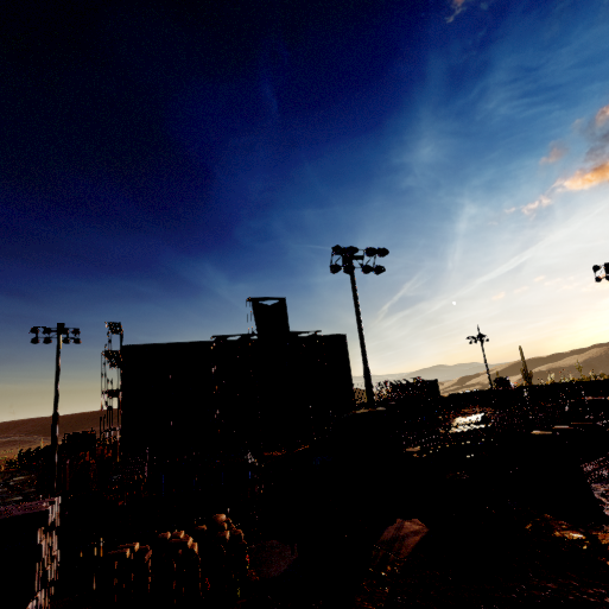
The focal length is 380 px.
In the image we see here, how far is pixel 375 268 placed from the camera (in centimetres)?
1756

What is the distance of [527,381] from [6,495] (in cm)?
7662

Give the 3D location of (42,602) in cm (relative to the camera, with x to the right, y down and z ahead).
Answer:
(-642, 733, 970)

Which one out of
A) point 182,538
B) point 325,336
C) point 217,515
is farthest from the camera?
point 325,336

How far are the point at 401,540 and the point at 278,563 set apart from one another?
4.04 metres

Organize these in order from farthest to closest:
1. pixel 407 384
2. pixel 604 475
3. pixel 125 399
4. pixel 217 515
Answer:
1. pixel 407 384
2. pixel 125 399
3. pixel 604 475
4. pixel 217 515

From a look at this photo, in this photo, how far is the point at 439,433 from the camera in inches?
673

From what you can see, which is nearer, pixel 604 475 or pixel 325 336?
pixel 604 475

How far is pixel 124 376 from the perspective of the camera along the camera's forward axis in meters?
36.3

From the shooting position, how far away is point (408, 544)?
39.7 feet

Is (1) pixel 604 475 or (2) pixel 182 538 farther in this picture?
(1) pixel 604 475

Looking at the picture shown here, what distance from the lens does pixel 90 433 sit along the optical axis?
1262 inches

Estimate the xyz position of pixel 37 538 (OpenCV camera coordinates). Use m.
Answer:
(-6.46, 5.69, 9.57)

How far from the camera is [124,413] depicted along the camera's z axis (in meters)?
35.6

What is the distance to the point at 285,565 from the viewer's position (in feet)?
38.8

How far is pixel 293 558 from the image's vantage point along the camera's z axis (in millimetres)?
12249

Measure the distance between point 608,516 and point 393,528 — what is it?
6.53m

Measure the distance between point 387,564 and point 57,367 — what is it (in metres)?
22.6

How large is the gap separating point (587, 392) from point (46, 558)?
64.2 m

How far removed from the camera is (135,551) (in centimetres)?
1138

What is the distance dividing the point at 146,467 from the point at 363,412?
98.0ft

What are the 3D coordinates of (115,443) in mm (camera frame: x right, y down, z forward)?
(-27812, 20631, 57788)
